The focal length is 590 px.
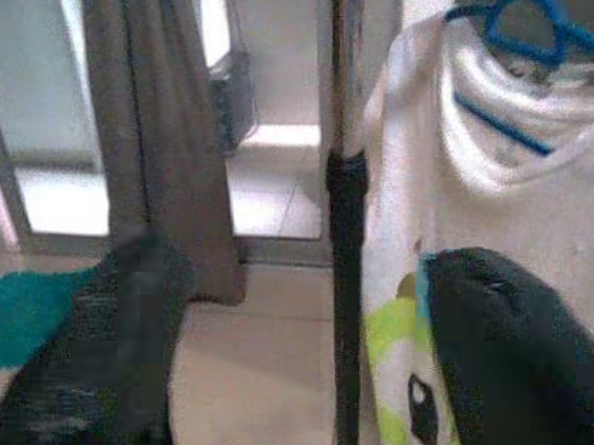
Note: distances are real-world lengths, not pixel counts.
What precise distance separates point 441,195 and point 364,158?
0.349ft

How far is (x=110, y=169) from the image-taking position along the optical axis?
116.7 centimetres

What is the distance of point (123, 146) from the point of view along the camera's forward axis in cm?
112.6

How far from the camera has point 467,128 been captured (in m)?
0.453

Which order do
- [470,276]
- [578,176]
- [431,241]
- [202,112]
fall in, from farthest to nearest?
[202,112] → [431,241] → [578,176] → [470,276]

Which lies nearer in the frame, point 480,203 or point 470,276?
point 470,276

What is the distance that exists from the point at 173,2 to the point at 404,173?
64.3cm

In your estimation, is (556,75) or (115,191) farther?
(115,191)

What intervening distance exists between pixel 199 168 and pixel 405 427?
2.108 ft

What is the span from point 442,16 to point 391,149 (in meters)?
0.124

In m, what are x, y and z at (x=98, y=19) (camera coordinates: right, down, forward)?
(-0.353, -0.361, 1.015)

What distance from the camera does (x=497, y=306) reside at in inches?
3.22

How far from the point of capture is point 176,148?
1117 millimetres

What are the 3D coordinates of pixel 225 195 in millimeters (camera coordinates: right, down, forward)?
(-145, -55, 1174)

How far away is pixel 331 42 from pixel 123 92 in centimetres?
78.5

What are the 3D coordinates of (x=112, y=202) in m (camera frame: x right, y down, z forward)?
(-0.391, -0.042, 1.212)

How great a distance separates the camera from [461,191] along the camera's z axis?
455 mm

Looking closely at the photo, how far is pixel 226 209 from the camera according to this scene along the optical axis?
3.909 ft

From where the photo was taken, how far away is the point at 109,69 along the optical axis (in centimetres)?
104.8

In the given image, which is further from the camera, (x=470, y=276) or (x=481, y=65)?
(x=481, y=65)

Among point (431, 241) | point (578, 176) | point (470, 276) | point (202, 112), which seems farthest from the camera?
point (202, 112)

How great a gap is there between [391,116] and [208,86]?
23.81 inches

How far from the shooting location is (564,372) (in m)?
0.070
